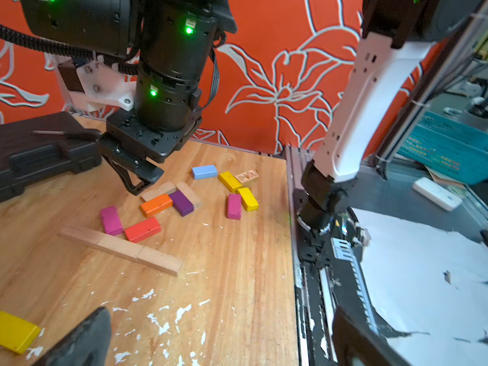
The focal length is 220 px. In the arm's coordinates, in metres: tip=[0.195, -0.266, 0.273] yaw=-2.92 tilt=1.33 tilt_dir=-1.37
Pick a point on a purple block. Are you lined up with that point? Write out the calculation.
Purple block: pixel (183, 205)
Going straight down, the gripper lands: below the picture
Gap right in the picture ≈ -0.061 m
Gap up in the picture ≈ 0.303 m
Picture right, in the arm's axes = (cos(yaw), sin(yaw)) = (cos(-2.92), sin(-2.92)) = (-0.976, -0.220)
Picture up, in the arm's axes = (-sin(yaw), cos(yaw)) = (0.220, -0.976)
Move = gap right × picture right + gap up × picture up = -0.061 × (-0.976, -0.220) + 0.303 × (0.220, -0.976) = (0.126, -0.282) m
Target = tip + move = (0.195, -0.266) + (0.126, -0.282) = (0.321, -0.548) m
Length of the move = √(0.126² + (-0.282)²) = 0.309 m
Lined up (within 0.02 m)? 0.309 ≥ 0.02, so no
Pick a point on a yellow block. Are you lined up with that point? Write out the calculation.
Yellow block: pixel (7, 331)
Going straight down, the gripper lands: below the picture
Gap right in the picture ≈ -0.258 m
Gap up in the picture ≈ 0.068 m
Picture right, in the arm's axes = (cos(yaw), sin(yaw)) = (cos(-2.92), sin(-2.92)) = (-0.976, -0.220)
Picture up, in the arm's axes = (-sin(yaw), cos(yaw)) = (0.220, -0.976)
Move = gap right × picture right + gap up × picture up = -0.258 × (-0.976, -0.220) + 0.068 × (0.220, -0.976) = (0.267, -0.010) m
Target = tip + move = (0.195, -0.266) + (0.267, -0.010) = (0.462, -0.276) m
Length of the move = √(0.267² + (-0.010)²) = 0.267 m
Lined up (within 0.02 m)? 0.267 ≥ 0.02, so no
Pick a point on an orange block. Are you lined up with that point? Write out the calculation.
Orange block: pixel (161, 202)
Going straight down, the gripper lands: below the picture
Gap right in the picture ≈ -0.107 m
Gap up in the picture ≈ 0.306 m
Picture right, in the arm's axes = (cos(yaw), sin(yaw)) = (cos(-2.92), sin(-2.92)) = (-0.976, -0.220)
Picture up, in the arm's axes = (-sin(yaw), cos(yaw)) = (0.220, -0.976)
Move = gap right × picture right + gap up × picture up = -0.107 × (-0.976, -0.220) + 0.306 × (0.220, -0.976) = (0.172, -0.275) m
Target = tip + move = (0.195, -0.266) + (0.172, -0.275) = (0.367, -0.541) m
Length of the move = √(0.172² + (-0.275)²) = 0.324 m
Lined up (within 0.02 m)? 0.324 ≥ 0.02, so no
